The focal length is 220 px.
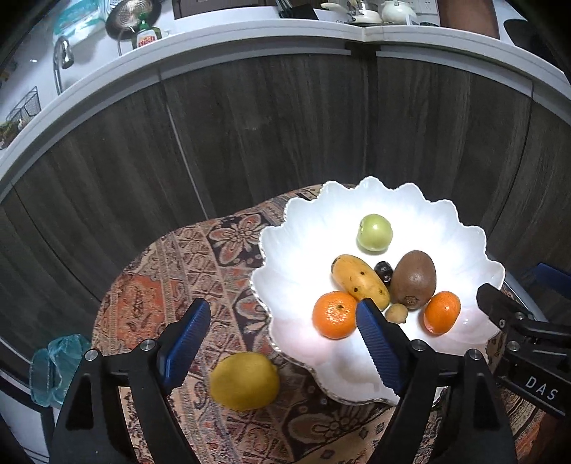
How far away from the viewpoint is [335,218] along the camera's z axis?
11.66 inches

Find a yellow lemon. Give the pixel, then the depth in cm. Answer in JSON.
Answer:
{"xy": [244, 380], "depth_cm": 14.8}

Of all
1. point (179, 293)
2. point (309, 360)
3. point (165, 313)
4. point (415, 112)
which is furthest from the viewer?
point (415, 112)

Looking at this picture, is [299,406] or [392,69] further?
[392,69]

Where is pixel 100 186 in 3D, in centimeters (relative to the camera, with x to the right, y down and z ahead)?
(-35.0, -10.8, 30.2)

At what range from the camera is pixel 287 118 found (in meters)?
0.40

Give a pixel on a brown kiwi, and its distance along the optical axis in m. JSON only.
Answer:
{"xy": [414, 278], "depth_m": 0.186}

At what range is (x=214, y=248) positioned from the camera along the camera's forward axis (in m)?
0.32

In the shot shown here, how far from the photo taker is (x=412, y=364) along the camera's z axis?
0.201 ft

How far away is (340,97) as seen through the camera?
0.41m

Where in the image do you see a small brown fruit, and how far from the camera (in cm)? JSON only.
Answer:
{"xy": [397, 313], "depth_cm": 19.3}

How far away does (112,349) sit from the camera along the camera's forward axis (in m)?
0.21

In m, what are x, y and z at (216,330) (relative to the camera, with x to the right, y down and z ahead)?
(-0.077, 0.101, 0.231)

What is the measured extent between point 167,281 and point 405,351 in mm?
311

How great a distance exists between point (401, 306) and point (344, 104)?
17.77 inches

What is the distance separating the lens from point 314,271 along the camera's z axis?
0.27 metres

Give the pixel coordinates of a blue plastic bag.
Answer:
[54,368]

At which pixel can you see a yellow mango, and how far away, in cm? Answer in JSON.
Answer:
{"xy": [359, 280], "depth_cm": 20.1}

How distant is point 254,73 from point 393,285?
40.7cm

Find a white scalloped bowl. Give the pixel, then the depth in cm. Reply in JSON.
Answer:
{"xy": [286, 250], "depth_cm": 25.6}

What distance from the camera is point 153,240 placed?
432mm

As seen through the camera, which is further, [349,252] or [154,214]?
[154,214]

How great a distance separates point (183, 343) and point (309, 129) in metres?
0.47
